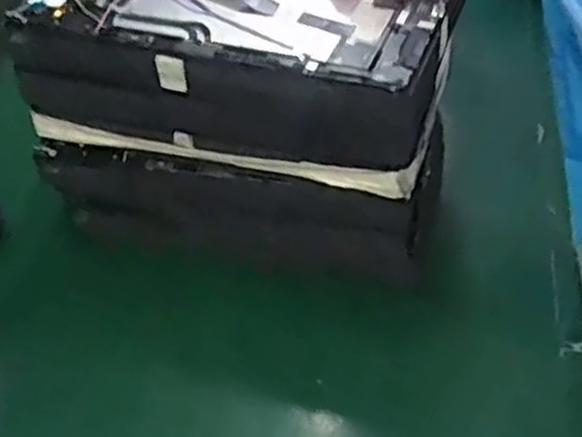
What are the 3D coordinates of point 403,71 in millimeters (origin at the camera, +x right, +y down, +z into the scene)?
(54, -71, 358)

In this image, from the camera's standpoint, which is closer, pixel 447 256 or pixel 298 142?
pixel 298 142

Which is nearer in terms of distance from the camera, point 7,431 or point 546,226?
point 7,431

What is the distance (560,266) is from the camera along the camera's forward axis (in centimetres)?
45.7

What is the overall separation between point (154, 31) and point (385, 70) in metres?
0.133

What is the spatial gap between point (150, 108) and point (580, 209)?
2.658 ft

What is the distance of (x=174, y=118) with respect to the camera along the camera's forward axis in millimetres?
424

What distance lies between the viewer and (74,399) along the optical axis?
42.3 cm

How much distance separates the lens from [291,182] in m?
0.436

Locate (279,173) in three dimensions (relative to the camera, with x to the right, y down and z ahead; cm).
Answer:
(-0.7, -2.7, 42.9)

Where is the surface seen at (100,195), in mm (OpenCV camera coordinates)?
(-127, -15, 482)

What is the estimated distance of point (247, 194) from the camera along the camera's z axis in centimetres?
45.2

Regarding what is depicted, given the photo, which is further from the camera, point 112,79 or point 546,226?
point 546,226

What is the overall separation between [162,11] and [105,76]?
0.051 meters

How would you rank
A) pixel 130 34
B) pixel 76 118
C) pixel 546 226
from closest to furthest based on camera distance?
1. pixel 130 34
2. pixel 76 118
3. pixel 546 226

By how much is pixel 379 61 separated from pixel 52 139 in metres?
0.225

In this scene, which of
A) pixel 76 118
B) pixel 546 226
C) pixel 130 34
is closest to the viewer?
pixel 130 34

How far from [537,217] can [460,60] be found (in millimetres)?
172

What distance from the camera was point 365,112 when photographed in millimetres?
372

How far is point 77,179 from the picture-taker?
47.4 cm

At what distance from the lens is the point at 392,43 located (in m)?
0.379

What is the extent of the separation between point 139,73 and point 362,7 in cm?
13.1

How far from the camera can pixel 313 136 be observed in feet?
1.313
